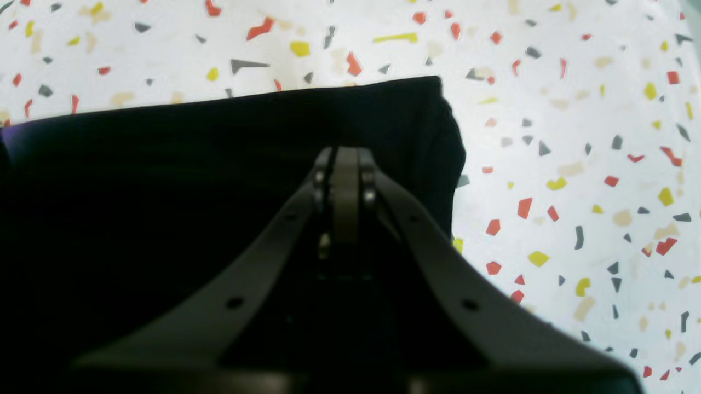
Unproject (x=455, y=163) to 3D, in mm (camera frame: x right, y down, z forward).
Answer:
(64, -21, 184)

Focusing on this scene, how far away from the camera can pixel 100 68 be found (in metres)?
0.179

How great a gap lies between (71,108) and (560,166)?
30.3 centimetres

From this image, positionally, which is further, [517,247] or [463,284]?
[517,247]

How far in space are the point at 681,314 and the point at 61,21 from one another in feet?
1.422

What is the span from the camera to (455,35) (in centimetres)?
19.2

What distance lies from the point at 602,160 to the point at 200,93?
0.257m

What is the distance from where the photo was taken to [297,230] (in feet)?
0.264

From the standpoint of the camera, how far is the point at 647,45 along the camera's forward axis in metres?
0.199

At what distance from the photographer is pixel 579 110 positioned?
194 mm

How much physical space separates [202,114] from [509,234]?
0.635ft

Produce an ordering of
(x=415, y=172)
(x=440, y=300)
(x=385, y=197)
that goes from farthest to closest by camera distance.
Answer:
(x=415, y=172) → (x=385, y=197) → (x=440, y=300)

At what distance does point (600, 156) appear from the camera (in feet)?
0.634

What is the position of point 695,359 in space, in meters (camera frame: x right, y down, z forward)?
(0.226, 0.106, 0.190)

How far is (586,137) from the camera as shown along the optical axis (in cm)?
19.3

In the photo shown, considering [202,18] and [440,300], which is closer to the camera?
[440,300]

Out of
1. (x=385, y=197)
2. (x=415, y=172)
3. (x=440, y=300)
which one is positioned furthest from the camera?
(x=415, y=172)

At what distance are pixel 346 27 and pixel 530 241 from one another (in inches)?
6.97

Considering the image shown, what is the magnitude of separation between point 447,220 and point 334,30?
137 mm

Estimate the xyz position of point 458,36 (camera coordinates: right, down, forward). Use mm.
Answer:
(70, -103, 192)

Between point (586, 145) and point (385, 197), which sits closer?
point (385, 197)

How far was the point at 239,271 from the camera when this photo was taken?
0.066 metres

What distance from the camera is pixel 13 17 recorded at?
178 mm
